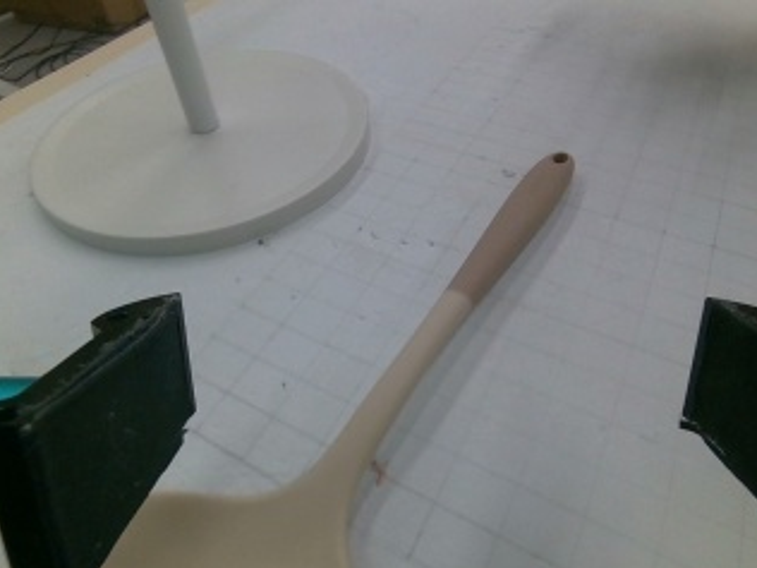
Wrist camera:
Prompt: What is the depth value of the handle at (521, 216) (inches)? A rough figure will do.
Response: approx. 10 in

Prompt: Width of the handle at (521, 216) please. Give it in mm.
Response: approx. 20 mm

